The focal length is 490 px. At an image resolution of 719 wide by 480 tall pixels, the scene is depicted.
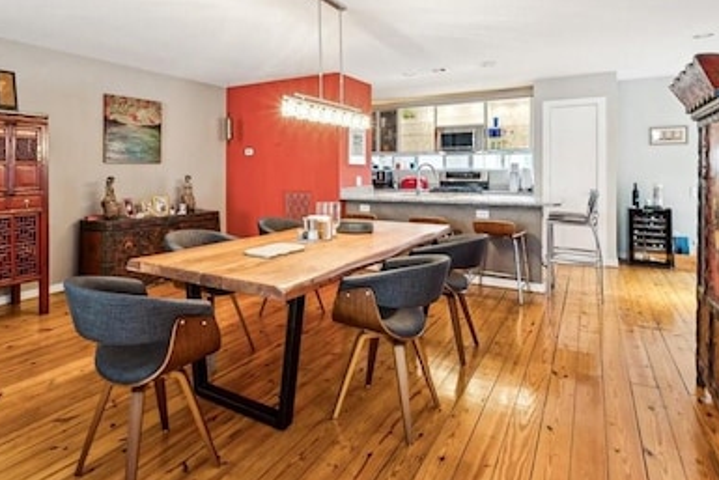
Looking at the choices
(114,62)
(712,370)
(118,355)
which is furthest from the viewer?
(114,62)

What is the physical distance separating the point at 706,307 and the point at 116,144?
16.7ft

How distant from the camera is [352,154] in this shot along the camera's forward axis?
6069mm

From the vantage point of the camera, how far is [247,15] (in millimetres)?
3562

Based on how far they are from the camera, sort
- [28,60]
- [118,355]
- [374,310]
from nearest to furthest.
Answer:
[118,355], [374,310], [28,60]

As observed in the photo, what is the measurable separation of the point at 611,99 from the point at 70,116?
20.7 feet

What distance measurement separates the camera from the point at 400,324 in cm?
248

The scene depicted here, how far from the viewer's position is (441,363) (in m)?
3.30

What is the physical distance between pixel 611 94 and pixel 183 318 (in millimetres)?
6312

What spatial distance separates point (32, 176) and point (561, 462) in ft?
13.5

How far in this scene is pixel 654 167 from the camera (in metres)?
6.99

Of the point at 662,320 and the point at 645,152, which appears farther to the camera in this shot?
the point at 645,152

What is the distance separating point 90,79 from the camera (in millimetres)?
4606

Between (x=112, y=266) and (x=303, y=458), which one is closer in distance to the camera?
(x=303, y=458)

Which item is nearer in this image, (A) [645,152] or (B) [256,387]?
(B) [256,387]

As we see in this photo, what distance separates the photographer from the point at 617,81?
22.0 ft

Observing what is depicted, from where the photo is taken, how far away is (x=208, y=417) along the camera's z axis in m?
2.45

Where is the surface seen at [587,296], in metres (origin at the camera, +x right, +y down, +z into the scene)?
(2.14, 0.51, 5.18)

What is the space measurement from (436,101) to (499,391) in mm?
5762

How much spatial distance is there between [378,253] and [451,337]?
53.0 inches

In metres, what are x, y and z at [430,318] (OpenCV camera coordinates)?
(0.54, 0.62, 4.20)

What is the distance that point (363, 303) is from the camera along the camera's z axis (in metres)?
2.32

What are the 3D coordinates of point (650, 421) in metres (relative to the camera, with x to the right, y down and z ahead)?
(1.38, 0.86, 2.70)
